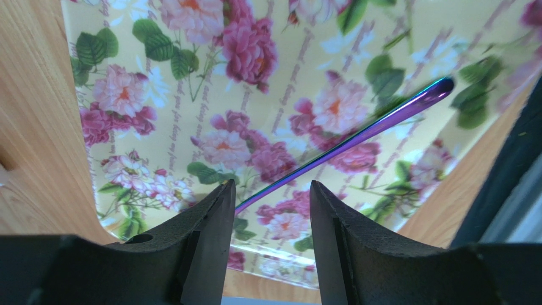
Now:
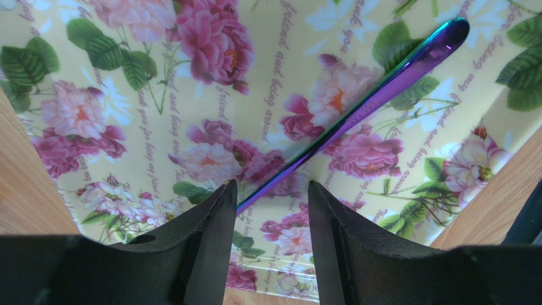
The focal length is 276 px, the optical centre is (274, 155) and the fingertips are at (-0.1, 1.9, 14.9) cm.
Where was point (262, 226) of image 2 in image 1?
[258, 209]
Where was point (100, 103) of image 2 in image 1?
[143, 87]
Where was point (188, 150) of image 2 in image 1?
[208, 134]
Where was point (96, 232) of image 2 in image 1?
[107, 202]
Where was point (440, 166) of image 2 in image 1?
[407, 169]
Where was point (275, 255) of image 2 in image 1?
[264, 238]
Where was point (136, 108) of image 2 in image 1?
[174, 94]
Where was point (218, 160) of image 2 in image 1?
[232, 146]
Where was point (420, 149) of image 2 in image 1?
[393, 153]
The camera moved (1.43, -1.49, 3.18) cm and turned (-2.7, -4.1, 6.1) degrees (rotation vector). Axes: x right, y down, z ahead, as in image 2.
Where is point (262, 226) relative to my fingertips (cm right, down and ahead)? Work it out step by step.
Same point in image 1: (258, 209)
Lens distortion: small
Without the rotation = (258, 209) rotated by (2.7, 4.1, -6.1) degrees = (283, 196)
Shift in y = 196 - 226 = -30 px
Pixels from centre = 196 - 155 = 41 px
Depth = (focal length * move down - pixels from centre * move ahead) / shift = (276 * (-1.49) - 41 * 3.18) / (-30) = (-411.24 - 130.38) / (-30) = -541.62 / (-30) = 18.1 cm
Right of the camera = (x - centre x) * depth / focal length = (262 - 274) * 18.1 / 276 = -0.8 cm
Down from the camera = (y - centre y) * depth / focal length = (226 - 155) * 18.1 / 276 = 4.7 cm
Offset = (right, down, depth) - fingertips = (-0.8, 4.7, 18.1) - (-0.1, 1.9, 14.9) = (-0.7, 2.8, 3.2) cm
Between the fingers? no
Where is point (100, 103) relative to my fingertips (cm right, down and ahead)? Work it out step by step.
Same point in image 1: (143, 87)
Lens distortion: small
Without the rotation = (143, 87) rotated by (2.7, 4.1, -6.1) degrees = (158, 89)
Shift in x = 158 - 100 = 58 px
Pixels from centre = 158 - 274 = -116 px
Depth = (focal length * move right - pixels from centre * move ahead) / shift = (276 * 1.43 - (-116) * 3.18) / 58 = (394.68 - (-368.88)) / 58 = 763.56 / 58 = 13.2 cm
Right of the camera ≈ -8.5 cm
Down from the camera ≈ -2.5 cm
Offset = (right, down, depth) - fingertips = (-8.5, -2.5, 13.2) - (-0.1, 1.9, 14.9) = (-8.4, -4.4, -1.7) cm
Between the fingers? no
